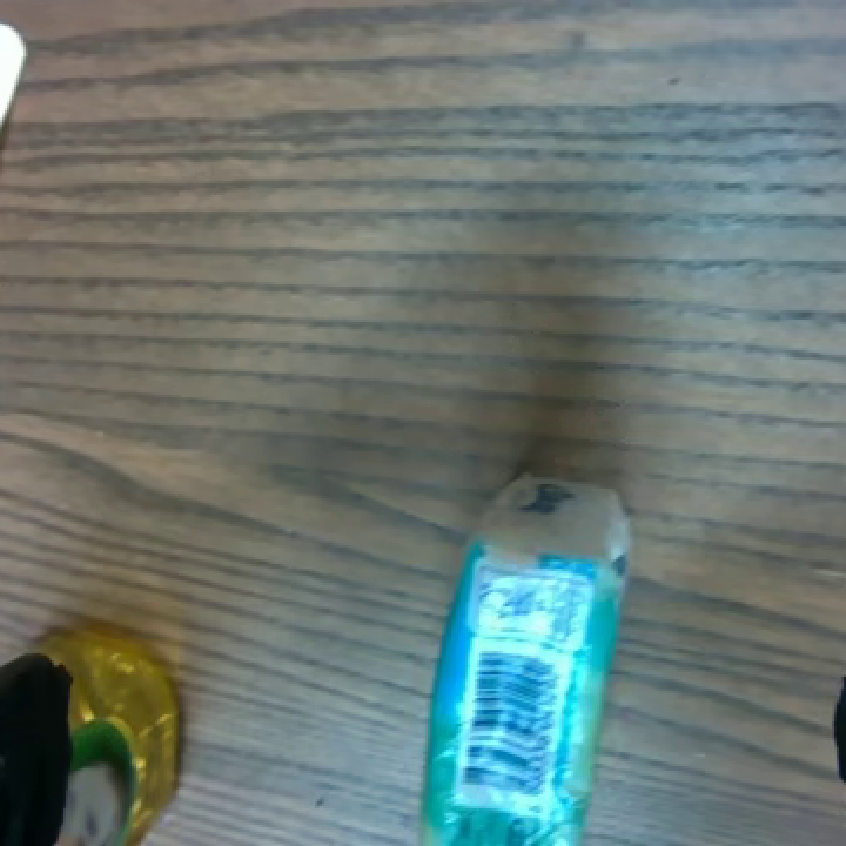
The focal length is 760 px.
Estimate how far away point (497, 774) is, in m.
0.126
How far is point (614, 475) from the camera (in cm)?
16.6
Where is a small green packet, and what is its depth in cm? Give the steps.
Location: (529, 642)
Endpoints: (443, 654), (605, 681)
Span in the image = √((605 - 443)² + (681 - 654)²) = 164 px
Physical span ≈ 2.7 cm
Distance from the camera = focal length · physical span / span in the image = 760 · 2.7 / 164 = 12.5 cm
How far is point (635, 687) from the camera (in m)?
0.172
